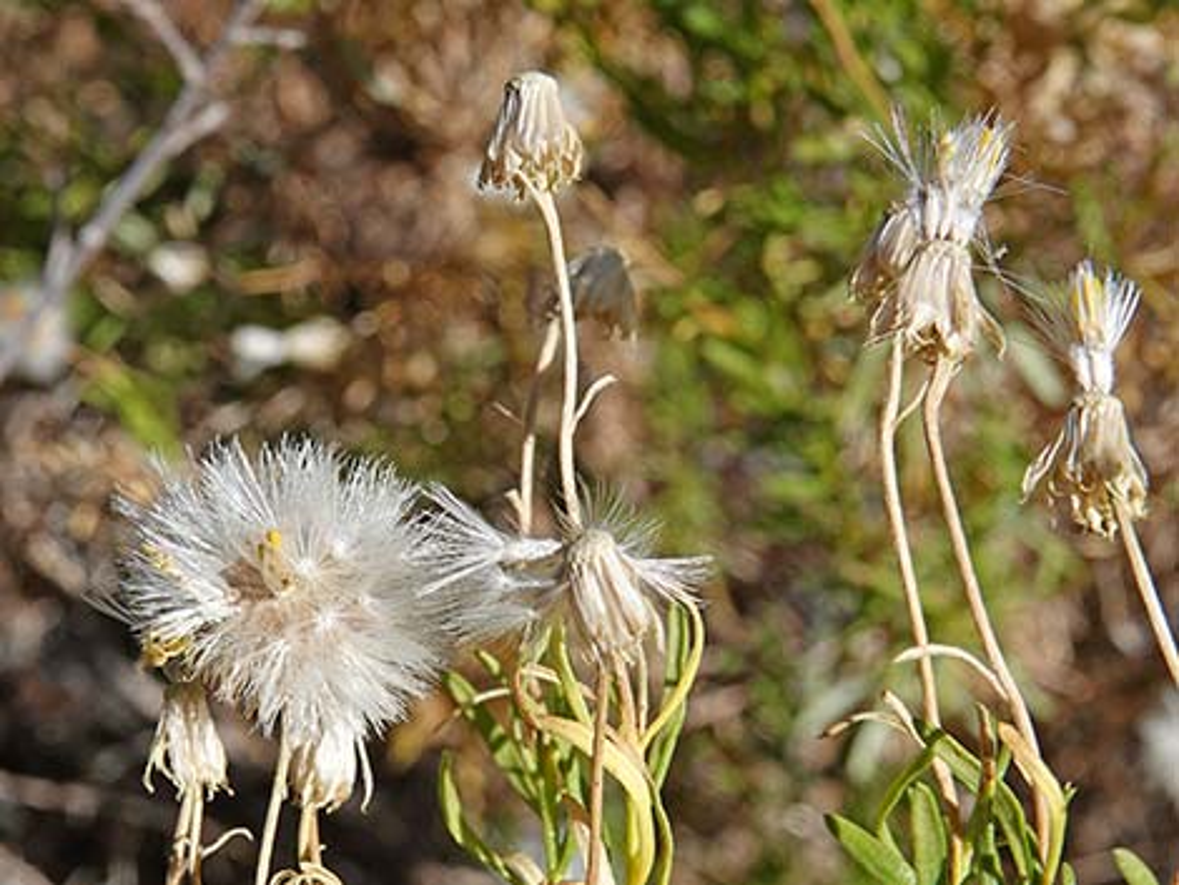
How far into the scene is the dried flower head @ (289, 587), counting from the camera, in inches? approximately 12.0 inches
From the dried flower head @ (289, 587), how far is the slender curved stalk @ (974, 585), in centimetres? approximately 6.7 centimetres
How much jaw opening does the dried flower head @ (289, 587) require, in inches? approximately 1.2 inches
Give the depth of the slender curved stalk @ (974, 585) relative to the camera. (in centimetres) approximately 28.2 centimetres
